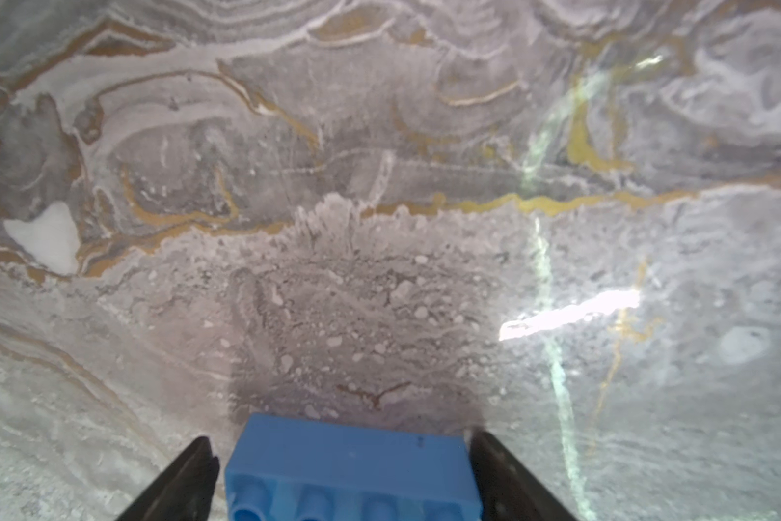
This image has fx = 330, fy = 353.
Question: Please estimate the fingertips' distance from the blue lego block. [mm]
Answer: I'd put it at 16 millimetres.

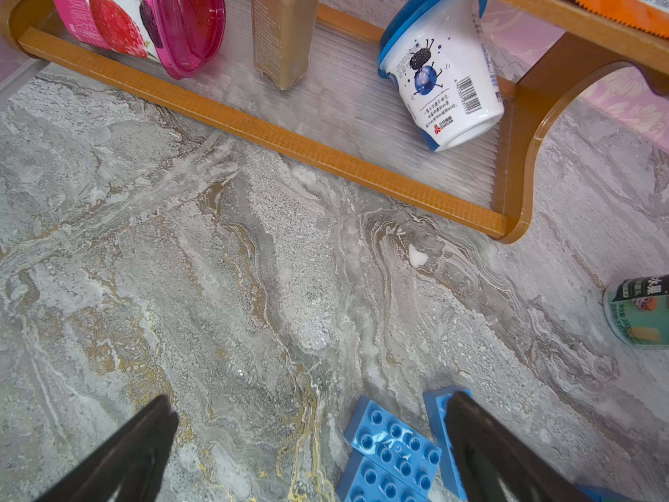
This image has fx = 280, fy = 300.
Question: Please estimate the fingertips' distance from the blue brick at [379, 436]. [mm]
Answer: I'd put it at 138 millimetres.

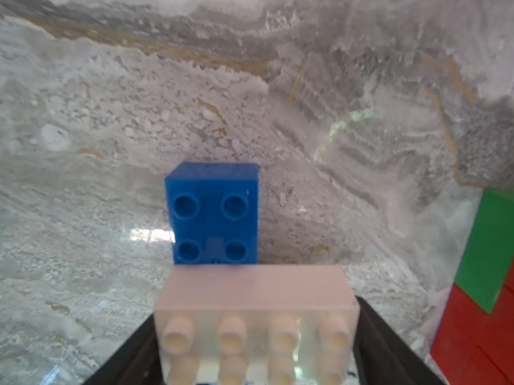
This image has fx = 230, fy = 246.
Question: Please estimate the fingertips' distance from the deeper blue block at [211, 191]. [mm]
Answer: I'd put it at 52 millimetres.

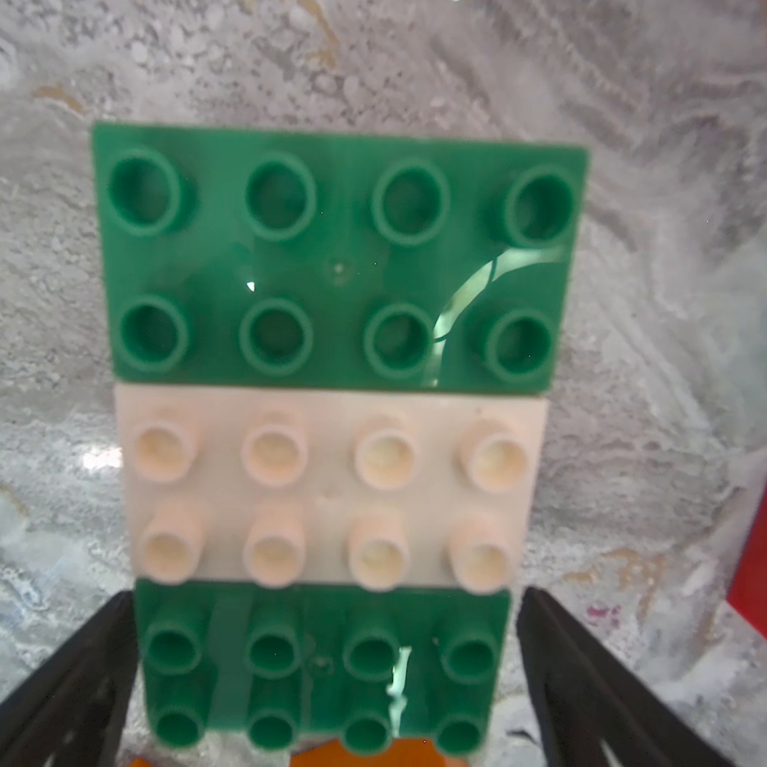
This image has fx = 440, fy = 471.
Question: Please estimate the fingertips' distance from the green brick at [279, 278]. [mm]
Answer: I'd put it at 72 millimetres.

